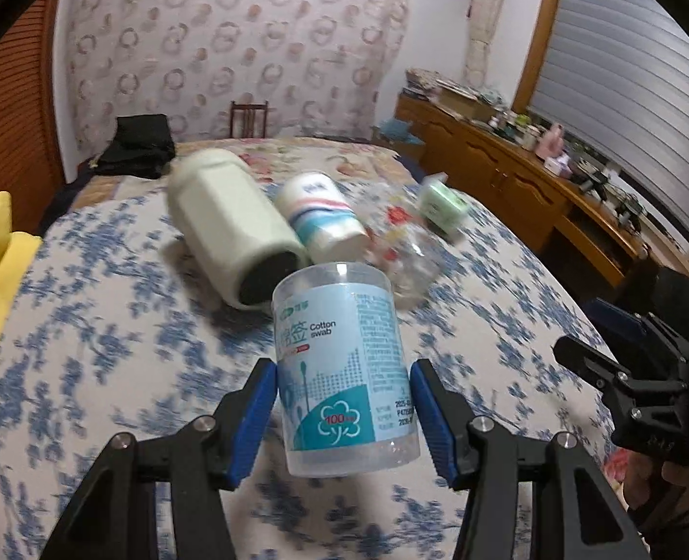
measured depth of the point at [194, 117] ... 1528 mm
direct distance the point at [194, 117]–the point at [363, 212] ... 1857 mm
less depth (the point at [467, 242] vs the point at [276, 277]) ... the point at [276, 277]
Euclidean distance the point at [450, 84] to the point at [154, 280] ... 1947 mm
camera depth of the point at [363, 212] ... 284 mm
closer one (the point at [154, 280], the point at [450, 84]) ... the point at [154, 280]
